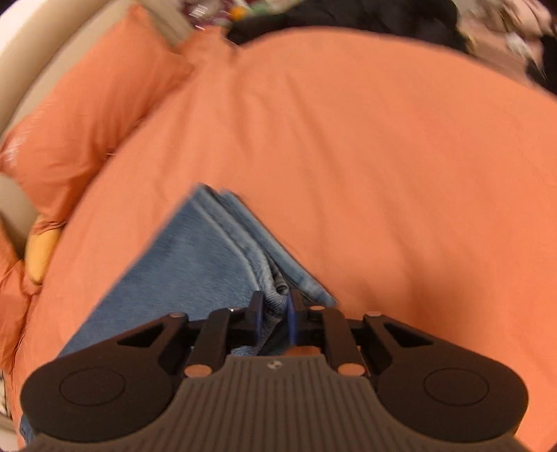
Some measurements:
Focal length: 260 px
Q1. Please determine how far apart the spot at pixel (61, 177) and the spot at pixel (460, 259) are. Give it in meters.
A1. Estimated: 0.868 meters.

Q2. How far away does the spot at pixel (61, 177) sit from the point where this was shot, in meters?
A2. 0.532 meters from the camera.

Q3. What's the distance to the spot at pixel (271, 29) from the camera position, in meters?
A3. The depth is 0.497 meters.

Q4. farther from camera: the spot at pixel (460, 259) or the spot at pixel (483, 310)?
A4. That's the spot at pixel (460, 259).

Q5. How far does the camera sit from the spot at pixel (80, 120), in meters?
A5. About 0.514 meters.

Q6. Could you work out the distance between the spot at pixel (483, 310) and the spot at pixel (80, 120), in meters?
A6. Roughly 0.886 meters.

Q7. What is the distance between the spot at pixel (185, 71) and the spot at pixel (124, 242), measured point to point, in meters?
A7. Best guess: 0.566 meters.

